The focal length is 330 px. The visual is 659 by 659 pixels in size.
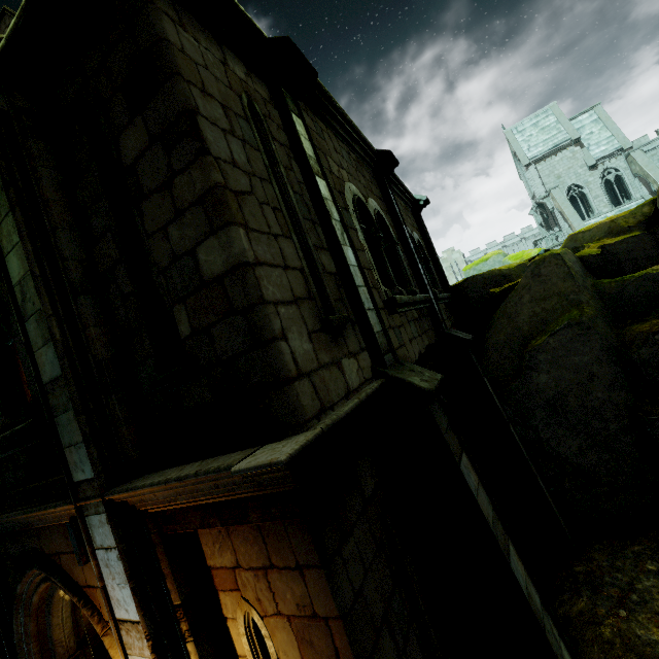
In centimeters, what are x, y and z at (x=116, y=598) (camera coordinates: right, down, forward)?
(-192, 243, 297)

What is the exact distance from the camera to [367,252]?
185 inches

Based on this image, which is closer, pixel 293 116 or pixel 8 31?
pixel 8 31

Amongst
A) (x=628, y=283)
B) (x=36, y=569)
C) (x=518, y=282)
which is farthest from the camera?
(x=518, y=282)

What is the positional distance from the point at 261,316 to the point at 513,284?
894 centimetres

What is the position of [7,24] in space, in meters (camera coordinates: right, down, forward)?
(-5.48, -5.20, 5.61)

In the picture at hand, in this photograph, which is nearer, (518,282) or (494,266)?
(518,282)

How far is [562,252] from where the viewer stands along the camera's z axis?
8.27 metres

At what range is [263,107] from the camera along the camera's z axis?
370 cm

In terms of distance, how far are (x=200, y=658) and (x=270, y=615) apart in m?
0.79

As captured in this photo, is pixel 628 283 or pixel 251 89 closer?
pixel 251 89

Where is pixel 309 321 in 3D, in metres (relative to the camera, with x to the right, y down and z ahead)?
(-0.18, -0.07, 2.91)

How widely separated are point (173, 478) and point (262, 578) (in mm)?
1176

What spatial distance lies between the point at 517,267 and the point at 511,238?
7018cm

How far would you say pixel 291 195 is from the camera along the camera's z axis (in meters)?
3.51

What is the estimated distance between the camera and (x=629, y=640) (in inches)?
187

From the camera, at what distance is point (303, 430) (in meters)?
2.35

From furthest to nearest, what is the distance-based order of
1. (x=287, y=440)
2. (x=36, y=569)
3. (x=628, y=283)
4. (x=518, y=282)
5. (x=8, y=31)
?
(x=518, y=282) → (x=628, y=283) → (x=36, y=569) → (x=8, y=31) → (x=287, y=440)

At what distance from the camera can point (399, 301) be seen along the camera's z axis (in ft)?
14.7

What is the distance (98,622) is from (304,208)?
4.89 metres

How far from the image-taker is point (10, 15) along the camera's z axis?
5641 mm

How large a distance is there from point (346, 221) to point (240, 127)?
69.1 inches

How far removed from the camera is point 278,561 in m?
2.63
